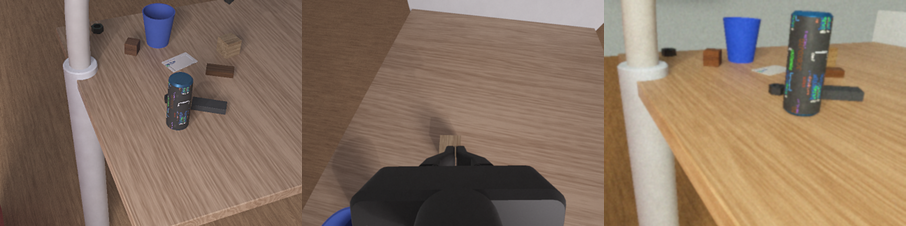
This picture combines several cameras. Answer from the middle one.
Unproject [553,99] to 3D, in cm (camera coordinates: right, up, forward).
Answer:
(29.6, 4.0, 38.8)

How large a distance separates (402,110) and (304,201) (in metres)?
1.263

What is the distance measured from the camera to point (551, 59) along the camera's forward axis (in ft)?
1.488

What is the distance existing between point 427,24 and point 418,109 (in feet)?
1.263

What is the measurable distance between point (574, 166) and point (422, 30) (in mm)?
644

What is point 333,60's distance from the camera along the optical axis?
1514mm

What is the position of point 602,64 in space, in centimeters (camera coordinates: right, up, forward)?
(50.4, 16.4, 44.4)

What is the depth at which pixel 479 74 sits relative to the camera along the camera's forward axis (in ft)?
1.402

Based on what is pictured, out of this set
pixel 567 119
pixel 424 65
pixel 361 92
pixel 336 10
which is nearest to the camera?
pixel 567 119

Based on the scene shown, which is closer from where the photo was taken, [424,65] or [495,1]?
[424,65]

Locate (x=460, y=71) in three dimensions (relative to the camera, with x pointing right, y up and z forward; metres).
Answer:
(0.026, 0.137, 0.433)

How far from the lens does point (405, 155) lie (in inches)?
12.73

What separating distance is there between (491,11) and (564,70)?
14.11 inches

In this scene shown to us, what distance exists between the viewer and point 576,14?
49.5cm

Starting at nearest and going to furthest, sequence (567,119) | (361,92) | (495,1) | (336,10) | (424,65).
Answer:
(567,119) → (424,65) → (495,1) → (361,92) → (336,10)

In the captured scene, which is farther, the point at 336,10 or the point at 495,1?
the point at 336,10

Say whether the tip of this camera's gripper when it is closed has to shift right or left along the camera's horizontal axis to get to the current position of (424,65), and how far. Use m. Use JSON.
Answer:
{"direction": "left", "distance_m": 0.099}

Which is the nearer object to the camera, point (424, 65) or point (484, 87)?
point (484, 87)

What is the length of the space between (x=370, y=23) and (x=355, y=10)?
1.369 feet

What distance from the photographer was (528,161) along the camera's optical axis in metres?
0.316

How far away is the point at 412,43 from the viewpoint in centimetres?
48.8

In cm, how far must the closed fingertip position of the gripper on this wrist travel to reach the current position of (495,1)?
60.9

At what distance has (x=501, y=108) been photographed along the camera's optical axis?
37.7 cm

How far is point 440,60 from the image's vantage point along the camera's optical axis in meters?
0.453

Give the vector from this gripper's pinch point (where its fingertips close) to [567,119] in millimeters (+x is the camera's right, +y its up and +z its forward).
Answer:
(312, 31, 206)
